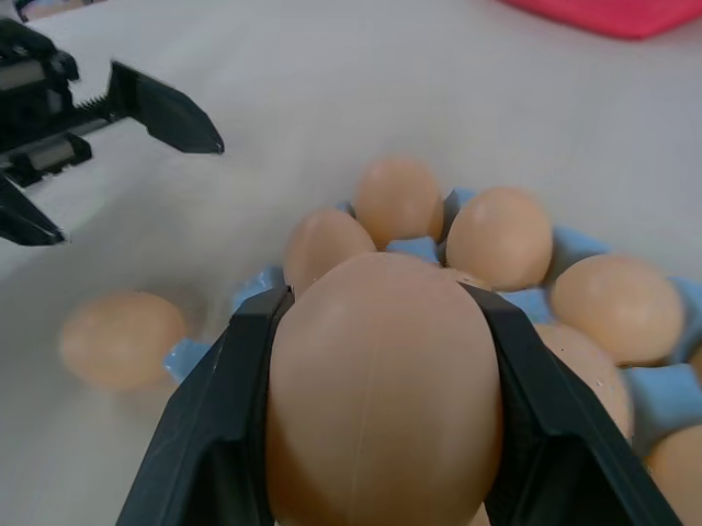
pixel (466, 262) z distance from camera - 167mm
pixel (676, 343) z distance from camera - 140mm
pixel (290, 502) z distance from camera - 60mm
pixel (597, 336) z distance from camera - 139mm
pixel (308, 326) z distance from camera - 66mm
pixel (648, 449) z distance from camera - 123mm
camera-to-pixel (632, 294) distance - 139mm
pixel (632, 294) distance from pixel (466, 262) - 55mm
